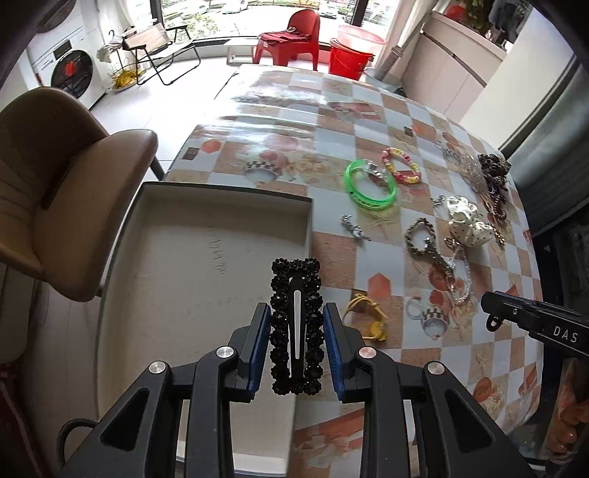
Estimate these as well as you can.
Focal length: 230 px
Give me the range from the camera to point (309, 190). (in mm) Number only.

286

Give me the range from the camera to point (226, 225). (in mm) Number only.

248

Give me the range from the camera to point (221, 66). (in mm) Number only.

1335

